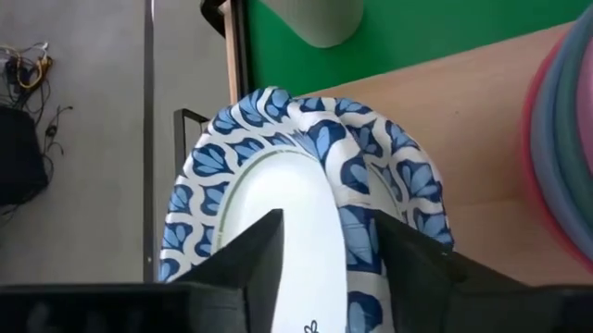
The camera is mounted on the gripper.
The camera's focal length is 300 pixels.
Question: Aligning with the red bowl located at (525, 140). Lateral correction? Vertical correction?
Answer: Right: 9.8 centimetres and up: 2.0 centimetres

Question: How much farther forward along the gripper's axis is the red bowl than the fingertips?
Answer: 4.3 centimetres

